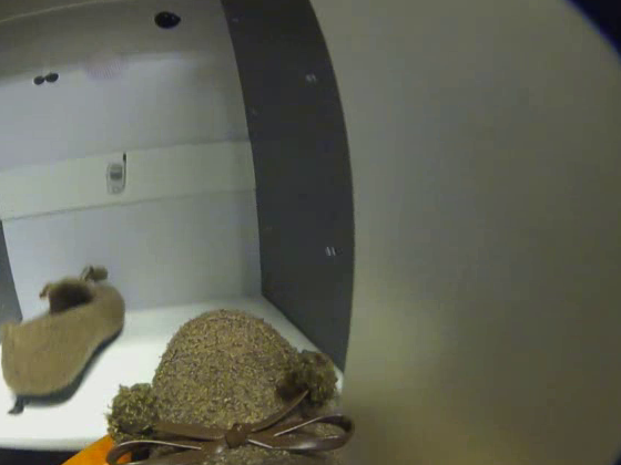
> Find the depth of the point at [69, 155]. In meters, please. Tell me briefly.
Approximately 0.372 metres.
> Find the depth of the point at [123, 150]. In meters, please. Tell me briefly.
Approximately 0.402 metres.
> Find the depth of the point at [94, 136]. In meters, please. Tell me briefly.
Approximately 0.384 metres.
